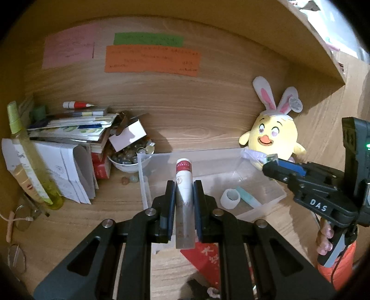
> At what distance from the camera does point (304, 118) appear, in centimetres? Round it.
Roughly 31 centimetres from the viewpoint.
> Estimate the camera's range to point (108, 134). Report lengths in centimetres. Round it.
Estimated at 25 centimetres.
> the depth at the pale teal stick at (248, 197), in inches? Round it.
Approximately 11 inches.
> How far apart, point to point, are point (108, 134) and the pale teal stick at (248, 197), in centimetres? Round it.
About 32 centimetres.
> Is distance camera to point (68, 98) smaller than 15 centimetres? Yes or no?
no
